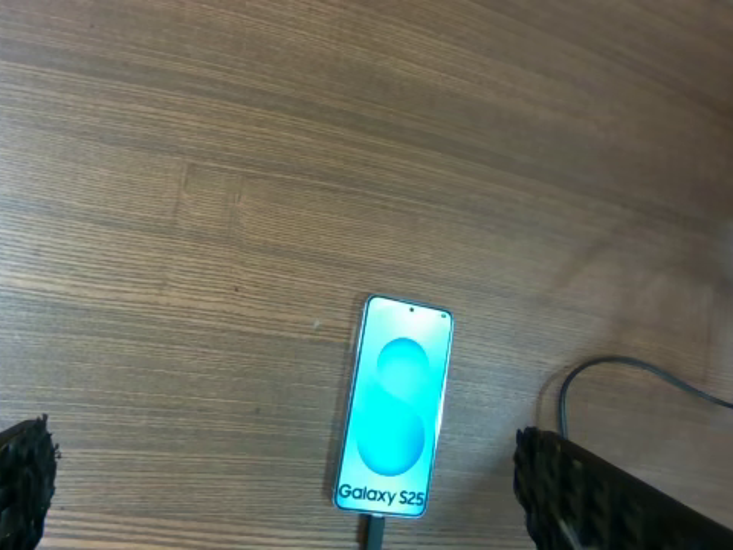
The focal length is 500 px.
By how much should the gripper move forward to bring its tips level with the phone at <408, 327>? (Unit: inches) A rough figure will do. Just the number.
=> 9
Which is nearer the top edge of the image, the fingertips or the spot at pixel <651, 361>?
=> the spot at pixel <651, 361>
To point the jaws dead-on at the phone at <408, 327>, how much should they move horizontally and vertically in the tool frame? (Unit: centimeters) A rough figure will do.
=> right: 8, down: 11
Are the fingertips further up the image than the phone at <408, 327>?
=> no
